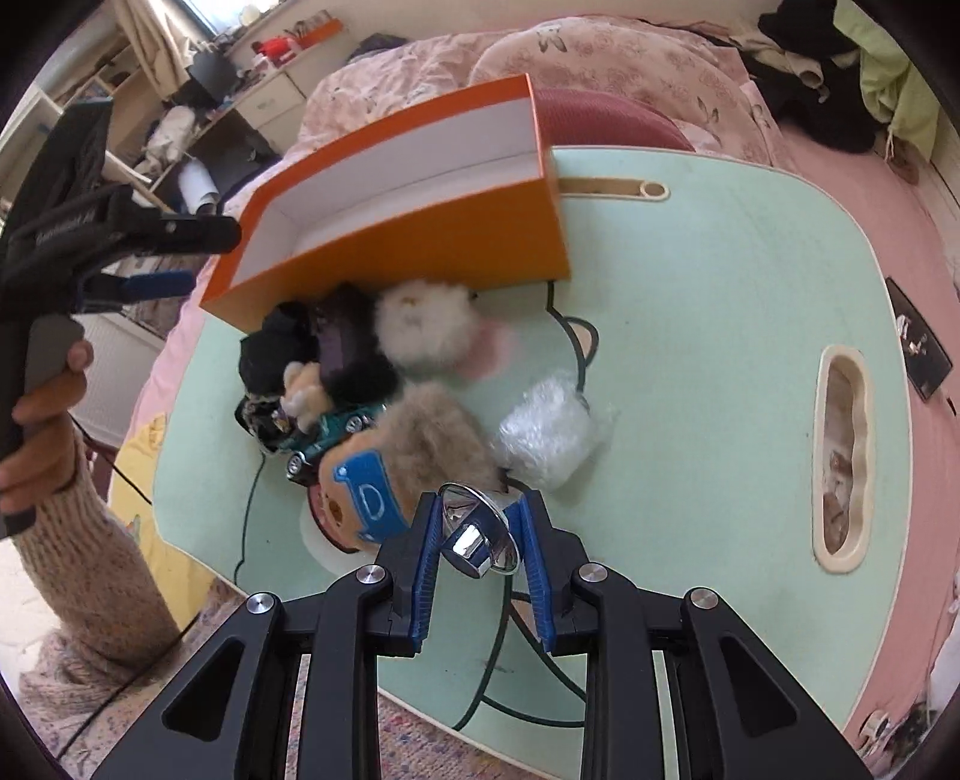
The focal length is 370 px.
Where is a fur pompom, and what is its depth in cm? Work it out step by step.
Location: (428, 326)
Opposite edges: (375, 324), (479, 324)
Size in pixels = 479 - 375 = 104 px
Actual size: about 5.5 cm
Distance from the camera = focal length * actual size / size in pixels = 370 * 5.5 / 104 = 19.6 cm
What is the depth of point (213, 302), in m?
0.205
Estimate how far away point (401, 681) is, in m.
0.149
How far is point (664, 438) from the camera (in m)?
0.147
